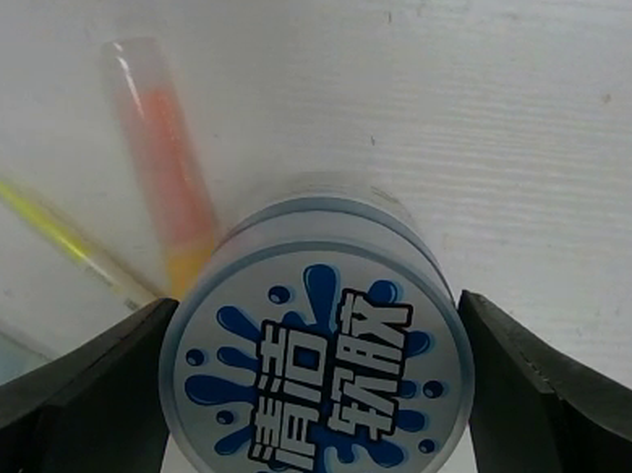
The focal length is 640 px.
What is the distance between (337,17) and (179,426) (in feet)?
0.508

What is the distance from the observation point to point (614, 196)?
0.239 meters

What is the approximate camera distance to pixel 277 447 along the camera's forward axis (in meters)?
0.134

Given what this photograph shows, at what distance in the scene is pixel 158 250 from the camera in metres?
0.252

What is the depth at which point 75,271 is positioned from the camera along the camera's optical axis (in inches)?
10.05

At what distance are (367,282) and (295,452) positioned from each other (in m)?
0.040

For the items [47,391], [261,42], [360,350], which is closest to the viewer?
[47,391]

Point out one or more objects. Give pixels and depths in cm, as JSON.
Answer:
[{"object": "blue-and-white cylinder", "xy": [316, 394], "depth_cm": 13.0}]

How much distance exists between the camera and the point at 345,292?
4.90 inches

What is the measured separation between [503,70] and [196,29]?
0.112 m

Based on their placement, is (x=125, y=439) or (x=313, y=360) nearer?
(x=125, y=439)

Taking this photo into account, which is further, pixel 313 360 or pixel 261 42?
pixel 261 42

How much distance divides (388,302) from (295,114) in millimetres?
128

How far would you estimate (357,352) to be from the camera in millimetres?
127

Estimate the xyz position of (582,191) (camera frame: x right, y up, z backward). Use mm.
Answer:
(102, 17, -239)

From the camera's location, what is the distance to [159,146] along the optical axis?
0.239 metres

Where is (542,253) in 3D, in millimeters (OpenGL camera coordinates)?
(88, -7, -246)

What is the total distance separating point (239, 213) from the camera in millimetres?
247
